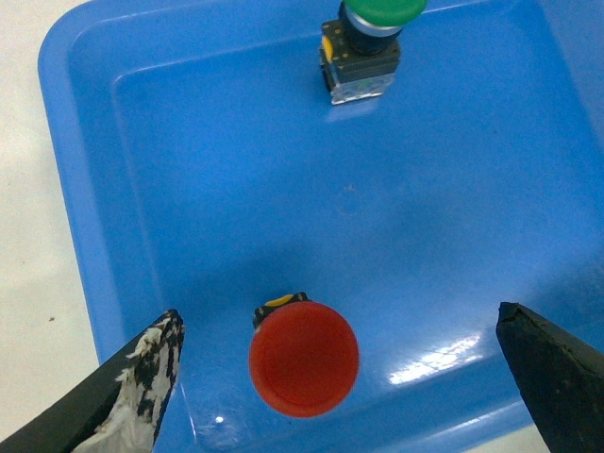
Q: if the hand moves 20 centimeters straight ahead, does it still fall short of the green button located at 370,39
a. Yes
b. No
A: b
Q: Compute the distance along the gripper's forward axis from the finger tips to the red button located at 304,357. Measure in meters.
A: 0.015 meters
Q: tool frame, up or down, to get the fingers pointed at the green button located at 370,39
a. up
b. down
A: a
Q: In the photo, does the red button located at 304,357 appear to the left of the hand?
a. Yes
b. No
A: a
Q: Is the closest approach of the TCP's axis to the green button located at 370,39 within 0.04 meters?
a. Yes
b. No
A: b
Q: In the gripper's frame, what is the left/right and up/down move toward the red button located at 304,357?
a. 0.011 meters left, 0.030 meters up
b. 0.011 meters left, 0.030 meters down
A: b
